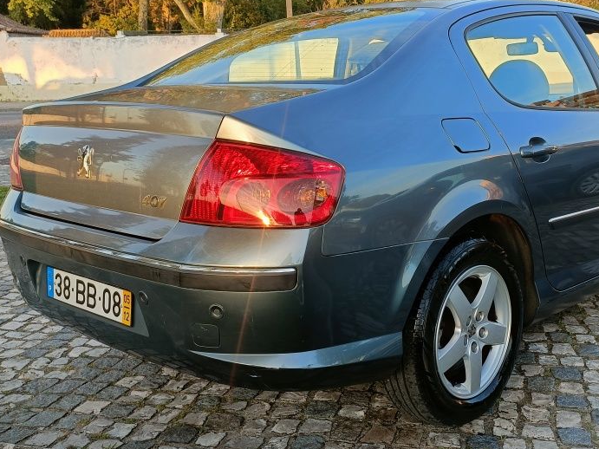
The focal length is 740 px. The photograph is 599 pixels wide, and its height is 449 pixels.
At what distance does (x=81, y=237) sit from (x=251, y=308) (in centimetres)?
79

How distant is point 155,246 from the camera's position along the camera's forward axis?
2498mm

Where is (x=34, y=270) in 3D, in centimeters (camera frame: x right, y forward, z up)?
(-106, 307, -19)

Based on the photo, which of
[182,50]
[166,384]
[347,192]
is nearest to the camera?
[347,192]

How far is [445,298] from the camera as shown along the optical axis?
2.73m

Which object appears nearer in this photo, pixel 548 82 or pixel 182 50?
pixel 548 82

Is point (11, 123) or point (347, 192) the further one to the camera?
point (11, 123)

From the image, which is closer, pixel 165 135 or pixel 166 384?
pixel 165 135

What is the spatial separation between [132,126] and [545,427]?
1966mm

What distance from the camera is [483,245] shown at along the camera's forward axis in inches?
112

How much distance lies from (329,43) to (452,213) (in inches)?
40.1

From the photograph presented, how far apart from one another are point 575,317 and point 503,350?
124 cm

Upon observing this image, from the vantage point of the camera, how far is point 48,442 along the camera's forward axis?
3012mm

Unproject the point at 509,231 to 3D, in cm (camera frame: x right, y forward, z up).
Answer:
(87, 305, -3)

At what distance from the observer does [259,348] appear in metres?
2.40

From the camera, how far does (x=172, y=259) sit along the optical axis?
2.43m

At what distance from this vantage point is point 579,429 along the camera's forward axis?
2.86 m

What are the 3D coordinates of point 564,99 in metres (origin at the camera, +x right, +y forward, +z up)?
(1.23, 3.38, 0.58)

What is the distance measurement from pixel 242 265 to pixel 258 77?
3.77ft

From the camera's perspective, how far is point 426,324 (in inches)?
104

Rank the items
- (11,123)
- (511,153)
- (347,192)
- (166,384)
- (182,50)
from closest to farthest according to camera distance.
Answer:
(347,192), (511,153), (166,384), (11,123), (182,50)

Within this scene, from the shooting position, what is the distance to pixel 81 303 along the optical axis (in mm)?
2822

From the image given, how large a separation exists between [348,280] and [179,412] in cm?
126
